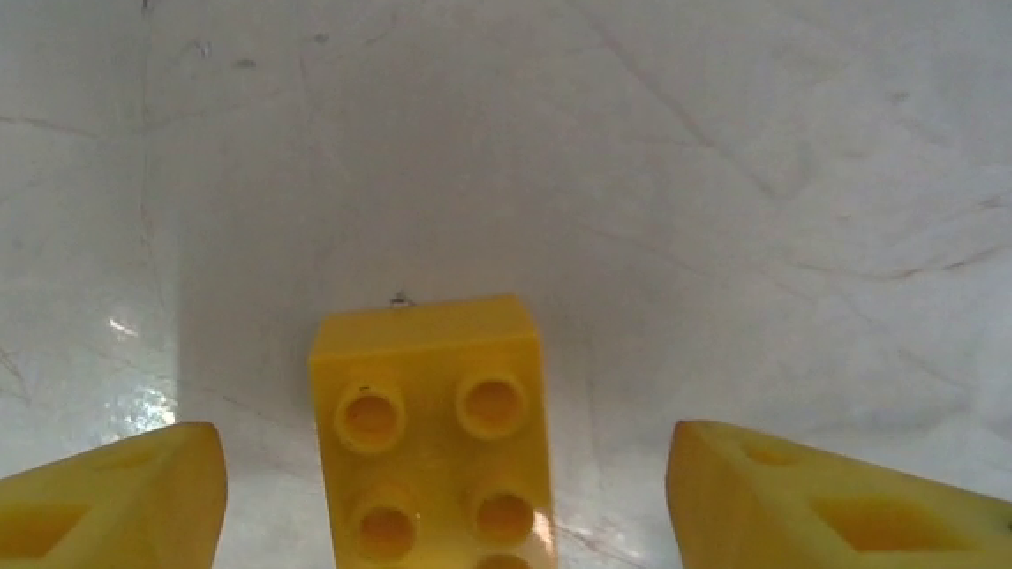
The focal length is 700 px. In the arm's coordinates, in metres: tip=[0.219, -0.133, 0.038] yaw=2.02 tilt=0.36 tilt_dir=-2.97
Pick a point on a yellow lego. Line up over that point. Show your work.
Yellow lego: at (435, 470)
Going straight down, the gripper lands at: (442, 454)
Error right in the image ≈ -0.001 m
Error up in the image ≈ -0.003 m
Image right, in the arm's axes = (cos(yaw), sin(yaw)) = (cos(2.02), sin(2.02)) = (-0.434, 0.901)
Image up, in the arm's axes = (-sin(yaw), cos(yaw)) = (-0.901, -0.434)
Move = error right × image right + error up × image up = -0.001 × (-0.434, 0.901) + (-0.003) × (-0.901, -0.434) = (0.003, 0.000) m
Goal = tip + move = (0.219, -0.133) + (0.003, 0.000) = (0.222, -0.133) m
Length of the move = √(0.003² + 0.000²) = 0.003 m
Lined up already (within 0.02 m)? 0.003 < 0.02, so yes
